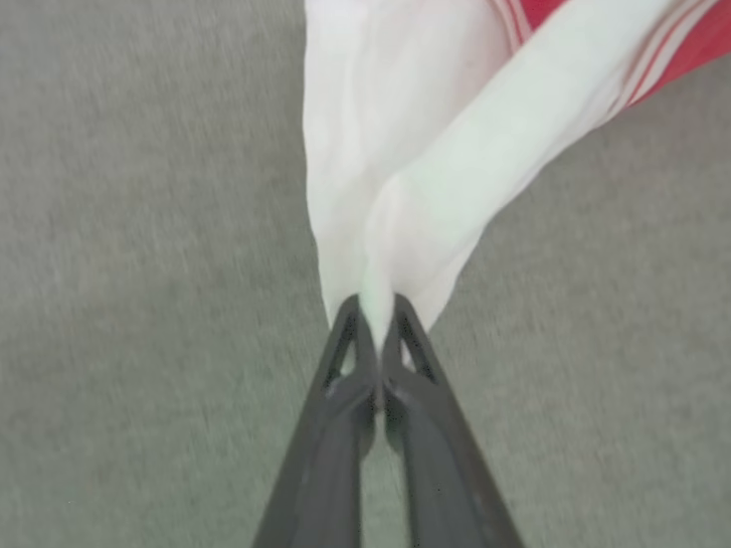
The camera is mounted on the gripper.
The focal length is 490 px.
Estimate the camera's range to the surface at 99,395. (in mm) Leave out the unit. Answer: 174
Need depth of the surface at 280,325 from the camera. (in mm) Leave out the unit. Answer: 171
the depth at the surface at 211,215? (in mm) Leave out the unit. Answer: 180
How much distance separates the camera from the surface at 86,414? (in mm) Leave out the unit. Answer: 173
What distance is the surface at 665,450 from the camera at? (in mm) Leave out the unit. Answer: 161
